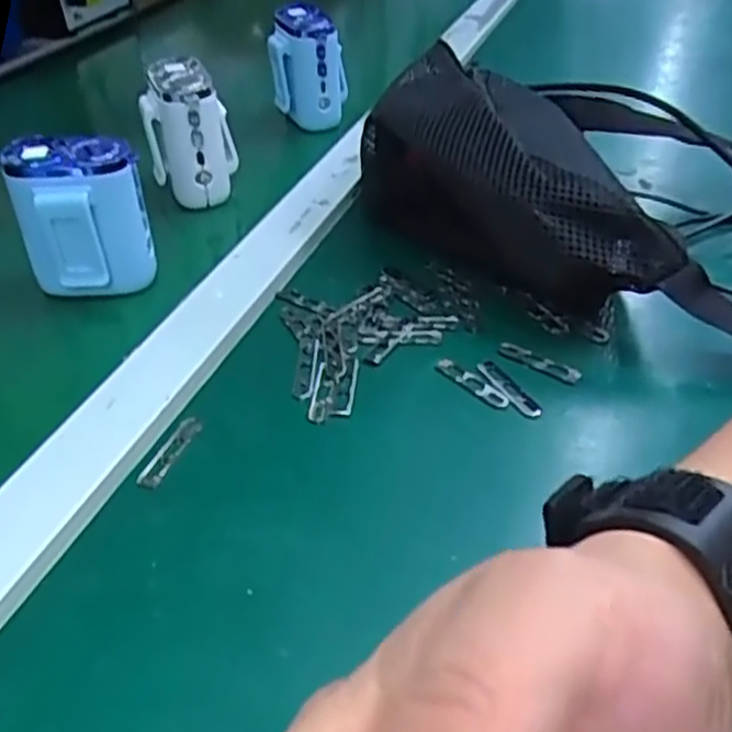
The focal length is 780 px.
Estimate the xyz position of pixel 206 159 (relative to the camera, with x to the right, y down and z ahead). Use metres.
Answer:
(-0.106, -0.138, 0.521)

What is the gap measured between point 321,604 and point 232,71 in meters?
0.97

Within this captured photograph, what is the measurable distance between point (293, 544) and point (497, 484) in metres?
0.09

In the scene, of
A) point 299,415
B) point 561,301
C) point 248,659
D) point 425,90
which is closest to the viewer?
point 248,659

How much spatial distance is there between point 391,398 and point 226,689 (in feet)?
0.52

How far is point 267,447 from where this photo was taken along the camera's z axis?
35.5 centimetres

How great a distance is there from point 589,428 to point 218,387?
0.18m

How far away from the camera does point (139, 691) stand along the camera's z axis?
25.9 cm

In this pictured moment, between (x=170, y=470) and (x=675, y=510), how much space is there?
0.740ft

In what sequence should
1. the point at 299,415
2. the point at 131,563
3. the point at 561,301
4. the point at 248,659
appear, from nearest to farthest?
the point at 248,659 < the point at 131,563 < the point at 299,415 < the point at 561,301

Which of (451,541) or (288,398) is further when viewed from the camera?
(288,398)

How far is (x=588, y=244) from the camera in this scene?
1.255 ft

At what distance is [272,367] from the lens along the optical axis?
0.40 m

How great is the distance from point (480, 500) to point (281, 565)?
0.282 ft

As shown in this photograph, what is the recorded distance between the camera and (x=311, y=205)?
0.53 meters

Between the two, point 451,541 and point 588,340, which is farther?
point 588,340

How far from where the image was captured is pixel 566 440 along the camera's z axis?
0.35m

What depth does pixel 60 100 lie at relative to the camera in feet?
2.85

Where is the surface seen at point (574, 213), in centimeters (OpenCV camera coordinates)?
(10.2, -7.5, 38.3)

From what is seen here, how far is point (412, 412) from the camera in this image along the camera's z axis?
1.199 ft

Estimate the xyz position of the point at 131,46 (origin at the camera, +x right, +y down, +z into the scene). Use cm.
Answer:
(-28.6, -38.9, 95.0)

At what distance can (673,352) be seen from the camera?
0.39 m

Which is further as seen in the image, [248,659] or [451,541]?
[451,541]
